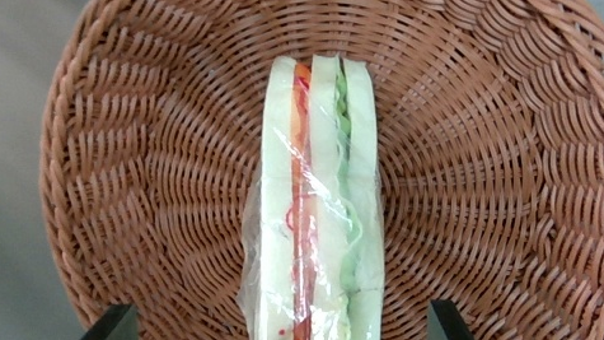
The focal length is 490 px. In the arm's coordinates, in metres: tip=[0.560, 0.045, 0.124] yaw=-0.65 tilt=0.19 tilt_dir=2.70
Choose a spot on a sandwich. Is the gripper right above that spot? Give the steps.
Sandwich: at (319, 248)
Spot straight below the gripper: (289, 263)
Offset right in the picture: about 0.010 m
Offset up in the picture: about 0.005 m
Picture right, in the arm's axes = (cos(yaw), sin(yaw)) = (cos(-0.65), sin(-0.65)) = (0.796, -0.605)
Picture up, in the arm's axes = (-sin(yaw), cos(yaw)) = (0.605, 0.796)
Move = offset right * picture right + offset up * picture up = 0.010 * (0.796, -0.605) + 0.005 * (0.605, 0.796) = (0.011, -0.002) m
Target = tip + move = (0.560, 0.045) + (0.011, -0.002) = (0.571, 0.043) m
Length of the move = sqrt(0.011^2 + (-0.002)^2) = 0.011 m
Lined up (within 0.02 m)? 0.011 < 0.02, so yes
